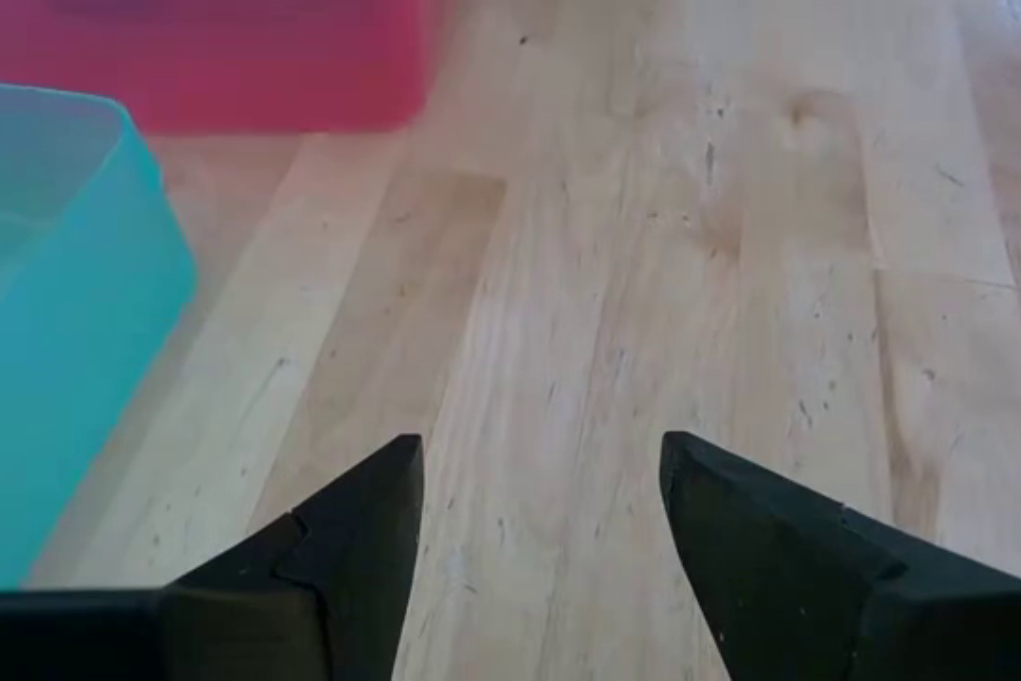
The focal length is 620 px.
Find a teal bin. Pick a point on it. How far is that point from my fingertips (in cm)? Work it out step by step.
Where the fingertips would meet: pixel (541, 454), depth ~ 11.0 cm
Teal bin: pixel (36, 267), depth ~ 15.7 cm
Forward = object depth - fingertip depth = 15.7 - 11.0 = 4.7 cm
Right of the fingertips ~ -12.6 cm
Down from the fingertips ~ -4.0 cm
Total distance = sqrt(forward**2 + right**2 + down**2) = sqrt(4.7**2 + (-12.6)**2 + (-4.0)**2) = 14.0 cm
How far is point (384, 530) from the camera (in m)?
0.080
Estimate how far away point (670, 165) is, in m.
0.250
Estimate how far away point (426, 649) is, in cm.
16.3
